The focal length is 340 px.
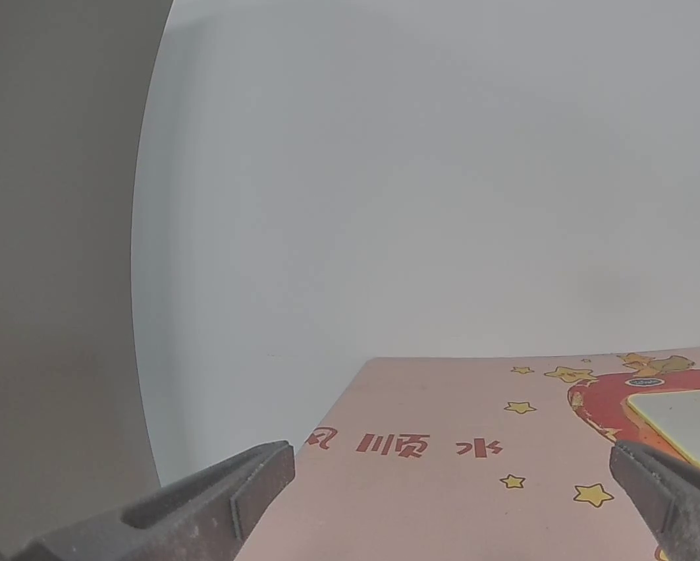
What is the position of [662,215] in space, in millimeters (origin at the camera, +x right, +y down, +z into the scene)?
(622, -138, 501)

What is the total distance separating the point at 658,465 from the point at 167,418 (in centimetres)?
93.1

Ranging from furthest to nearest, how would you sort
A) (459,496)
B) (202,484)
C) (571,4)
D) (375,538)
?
(571,4) → (459,496) → (375,538) → (202,484)

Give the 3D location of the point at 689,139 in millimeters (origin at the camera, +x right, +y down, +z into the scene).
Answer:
(715, -321, 472)

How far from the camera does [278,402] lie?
69.9 cm

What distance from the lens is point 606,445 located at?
244 millimetres

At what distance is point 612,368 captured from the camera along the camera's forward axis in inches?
17.70

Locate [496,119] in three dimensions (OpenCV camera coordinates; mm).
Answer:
(272, -317, 583)

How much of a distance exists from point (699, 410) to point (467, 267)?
0.44 meters

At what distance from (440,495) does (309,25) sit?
0.87m

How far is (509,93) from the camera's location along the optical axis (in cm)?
57.4

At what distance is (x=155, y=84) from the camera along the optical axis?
2.512ft

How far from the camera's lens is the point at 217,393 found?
2.417ft

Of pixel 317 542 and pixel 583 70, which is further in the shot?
pixel 583 70

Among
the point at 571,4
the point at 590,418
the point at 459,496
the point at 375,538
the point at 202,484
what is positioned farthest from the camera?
the point at 571,4

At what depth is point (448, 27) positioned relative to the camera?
598 mm

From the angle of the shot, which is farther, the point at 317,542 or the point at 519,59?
the point at 519,59

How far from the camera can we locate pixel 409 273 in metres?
0.63

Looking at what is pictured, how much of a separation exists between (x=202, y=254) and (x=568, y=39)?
0.91m

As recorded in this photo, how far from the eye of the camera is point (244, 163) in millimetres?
708

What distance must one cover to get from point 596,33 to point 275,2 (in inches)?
29.12

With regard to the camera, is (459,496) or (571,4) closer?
(459,496)

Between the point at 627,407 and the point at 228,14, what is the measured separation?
1112 millimetres
